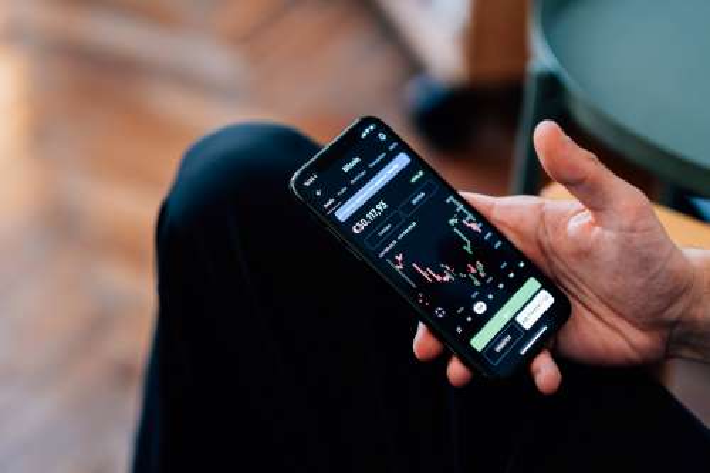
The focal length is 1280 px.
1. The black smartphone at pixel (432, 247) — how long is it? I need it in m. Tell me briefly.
Probably 0.135 m.
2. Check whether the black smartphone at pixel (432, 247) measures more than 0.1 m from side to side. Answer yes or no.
no
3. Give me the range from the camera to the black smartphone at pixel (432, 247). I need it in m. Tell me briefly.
The depth is 0.590 m.
